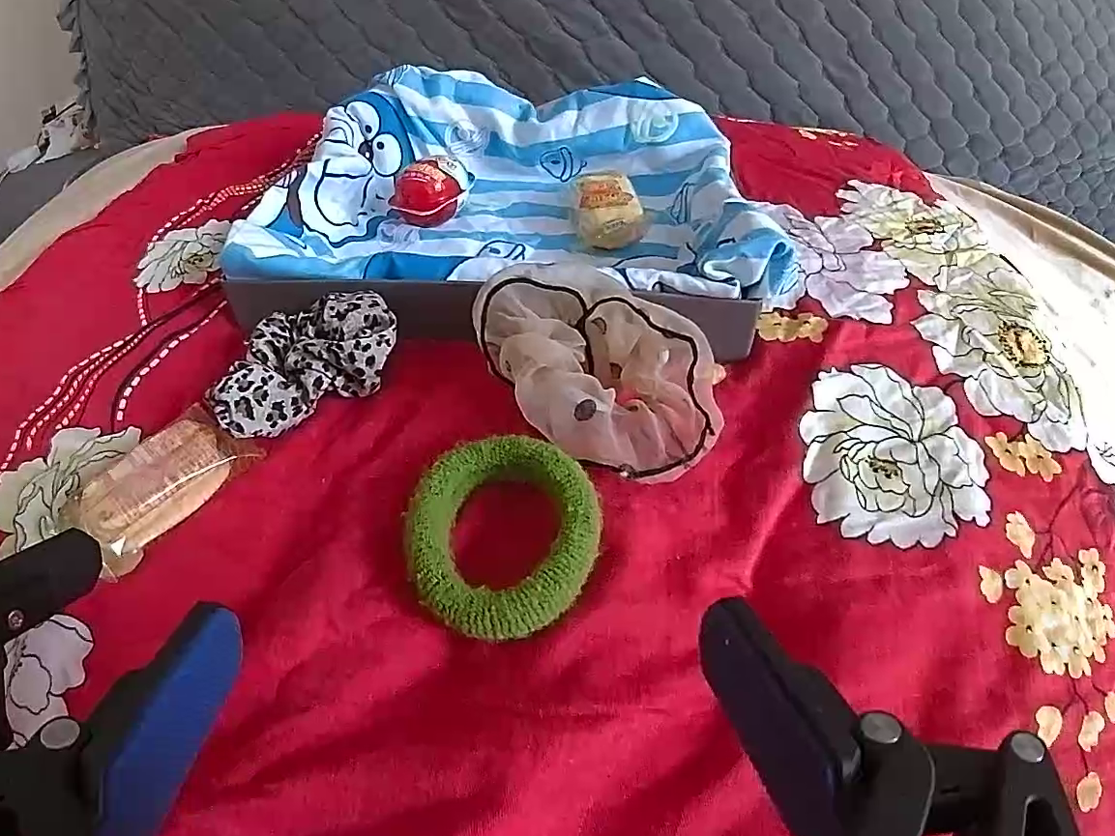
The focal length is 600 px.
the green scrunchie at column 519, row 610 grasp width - 0.068 m
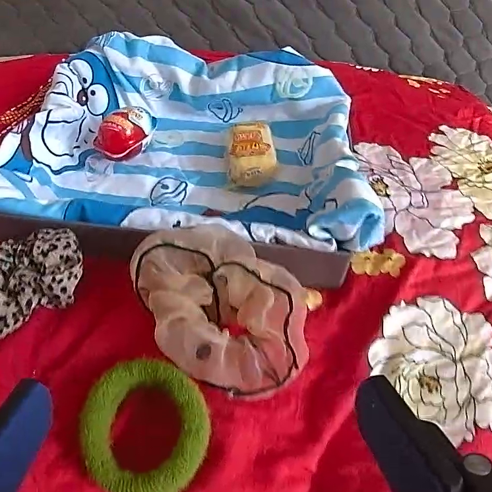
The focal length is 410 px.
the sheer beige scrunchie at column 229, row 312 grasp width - 0.074 m
